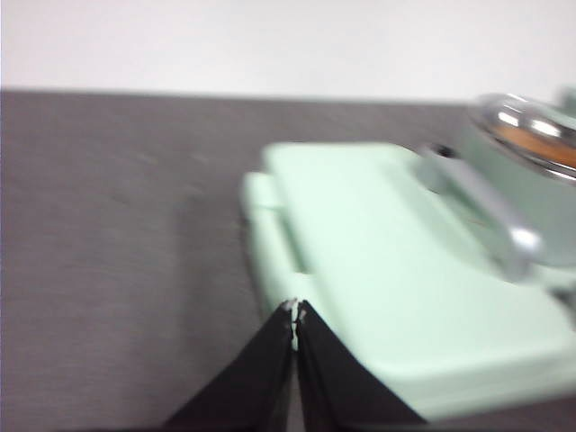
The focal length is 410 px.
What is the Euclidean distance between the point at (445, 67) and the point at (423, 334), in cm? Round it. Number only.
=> 66
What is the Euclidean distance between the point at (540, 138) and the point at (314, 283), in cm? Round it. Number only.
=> 27
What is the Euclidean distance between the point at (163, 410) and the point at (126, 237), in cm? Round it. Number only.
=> 18
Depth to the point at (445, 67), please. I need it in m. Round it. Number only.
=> 0.76
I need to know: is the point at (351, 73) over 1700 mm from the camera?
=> no
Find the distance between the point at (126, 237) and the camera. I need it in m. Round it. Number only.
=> 0.40
